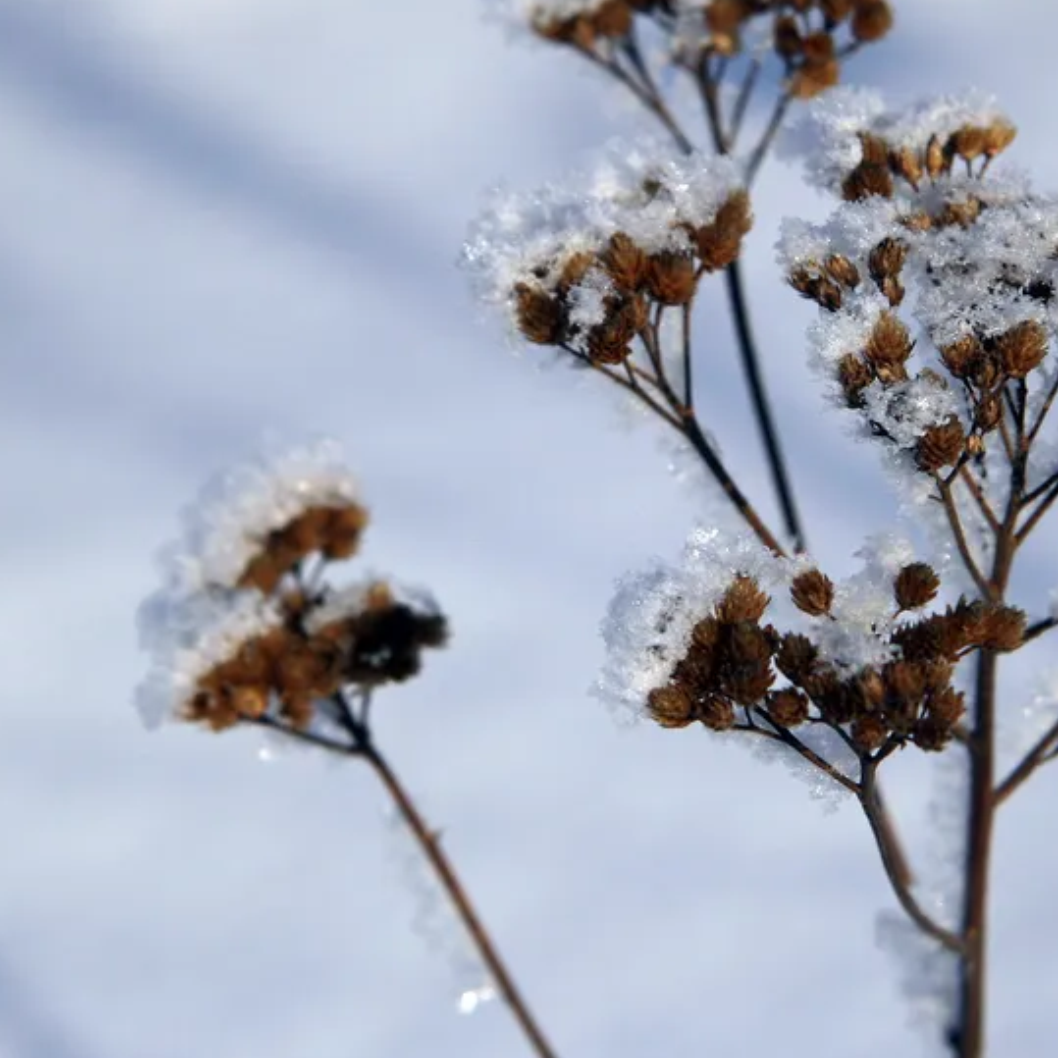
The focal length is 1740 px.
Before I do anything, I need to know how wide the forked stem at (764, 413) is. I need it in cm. 0.1
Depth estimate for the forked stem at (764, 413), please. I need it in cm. 10.3
